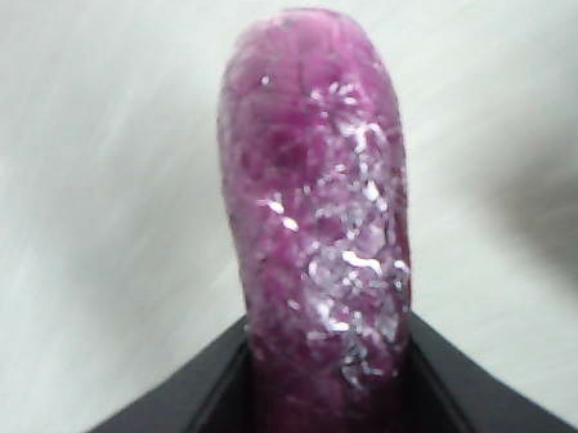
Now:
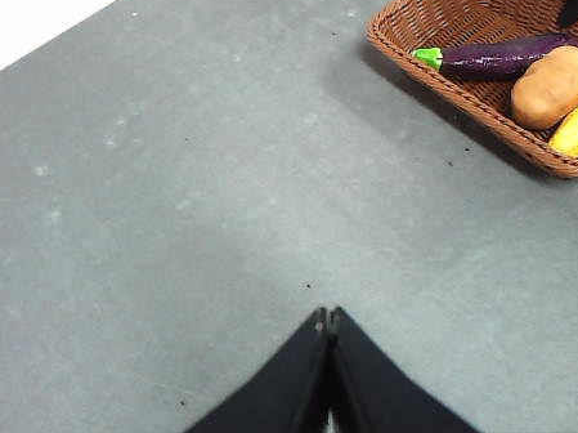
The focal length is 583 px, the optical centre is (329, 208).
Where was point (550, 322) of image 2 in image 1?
out of view
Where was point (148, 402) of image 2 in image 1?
out of view
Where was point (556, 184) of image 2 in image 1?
out of view
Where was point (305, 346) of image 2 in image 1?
on the gripper
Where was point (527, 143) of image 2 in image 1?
out of view
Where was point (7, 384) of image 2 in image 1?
out of view
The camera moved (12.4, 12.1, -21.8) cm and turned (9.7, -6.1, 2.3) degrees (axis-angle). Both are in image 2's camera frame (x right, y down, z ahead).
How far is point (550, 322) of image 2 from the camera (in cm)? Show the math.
Same point in image 1: out of view, so can't triangulate
Depth ~ 49.2 cm
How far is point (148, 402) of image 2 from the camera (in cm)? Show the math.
Same point in image 1: out of view, so can't triangulate
Depth ~ 50.0 cm
